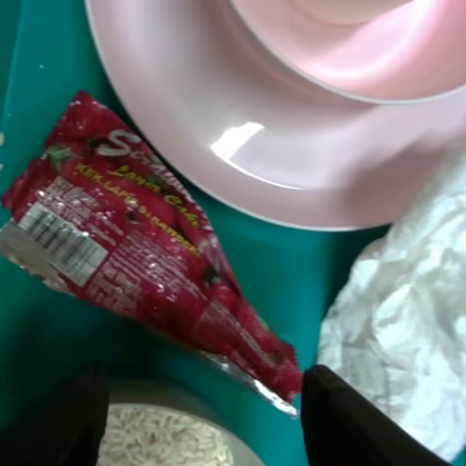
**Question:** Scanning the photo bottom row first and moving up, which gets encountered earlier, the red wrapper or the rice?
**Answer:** the rice

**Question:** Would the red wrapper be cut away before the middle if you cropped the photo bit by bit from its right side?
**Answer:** no

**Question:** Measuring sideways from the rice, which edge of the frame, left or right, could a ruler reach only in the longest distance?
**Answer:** right

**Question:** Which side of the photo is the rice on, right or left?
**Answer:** left

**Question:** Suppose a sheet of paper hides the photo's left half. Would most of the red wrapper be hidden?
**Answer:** yes

